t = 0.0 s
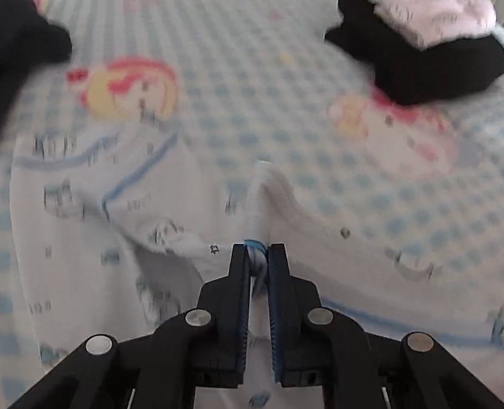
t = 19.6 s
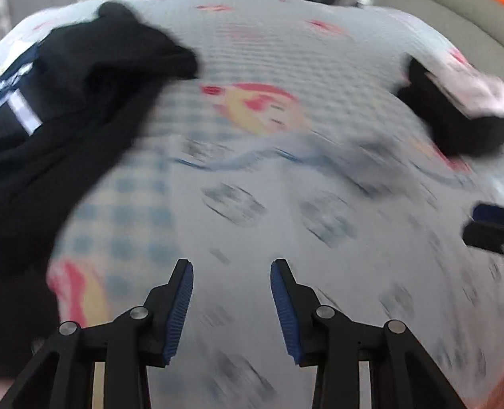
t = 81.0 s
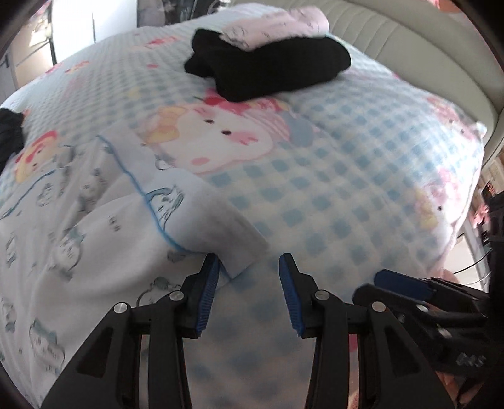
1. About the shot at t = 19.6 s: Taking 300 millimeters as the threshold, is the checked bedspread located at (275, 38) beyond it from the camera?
Yes
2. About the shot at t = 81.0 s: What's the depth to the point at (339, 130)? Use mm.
Roughly 232 millimeters.
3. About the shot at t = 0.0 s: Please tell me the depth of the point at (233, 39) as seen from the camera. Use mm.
It's roughly 401 millimeters from the lens.
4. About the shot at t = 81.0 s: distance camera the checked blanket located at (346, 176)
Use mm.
It's 185 millimeters away.
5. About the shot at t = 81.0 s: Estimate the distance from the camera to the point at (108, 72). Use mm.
About 297 millimeters.
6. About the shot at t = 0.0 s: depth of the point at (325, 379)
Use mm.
That's 68 millimeters.
